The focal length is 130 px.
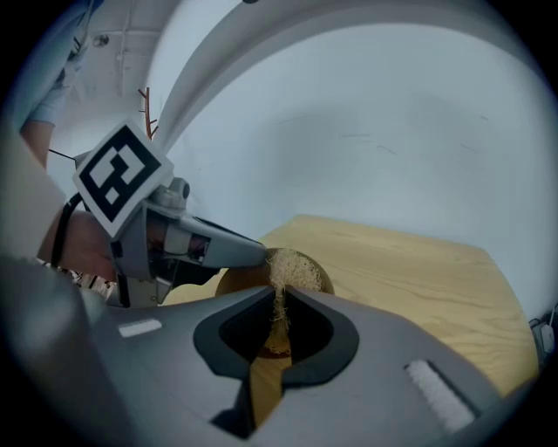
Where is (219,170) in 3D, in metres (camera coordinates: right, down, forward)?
(-0.330, -0.268, 0.640)

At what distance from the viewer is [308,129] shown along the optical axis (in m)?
0.330

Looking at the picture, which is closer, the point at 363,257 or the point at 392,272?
the point at 392,272

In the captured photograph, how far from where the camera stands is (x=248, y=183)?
0.550 m

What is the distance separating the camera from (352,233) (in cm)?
30.1

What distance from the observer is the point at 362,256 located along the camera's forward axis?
0.224 meters

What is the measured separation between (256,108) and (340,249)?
1.714 feet

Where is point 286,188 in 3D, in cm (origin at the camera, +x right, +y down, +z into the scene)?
(1.8, -11.4, 45.1)

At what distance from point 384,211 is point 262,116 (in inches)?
19.07

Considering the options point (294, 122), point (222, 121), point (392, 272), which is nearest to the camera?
point (392, 272)

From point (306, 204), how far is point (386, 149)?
27.8cm

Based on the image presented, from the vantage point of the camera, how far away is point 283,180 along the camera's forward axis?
1.461ft

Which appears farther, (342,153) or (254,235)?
(254,235)

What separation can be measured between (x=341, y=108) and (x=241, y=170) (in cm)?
43.8

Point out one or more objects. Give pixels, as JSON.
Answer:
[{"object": "bowl", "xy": [234, 278]}]

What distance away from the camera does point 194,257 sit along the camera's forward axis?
0.095 metres

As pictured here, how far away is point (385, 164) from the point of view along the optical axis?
0.840ft

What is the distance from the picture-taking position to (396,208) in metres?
0.273
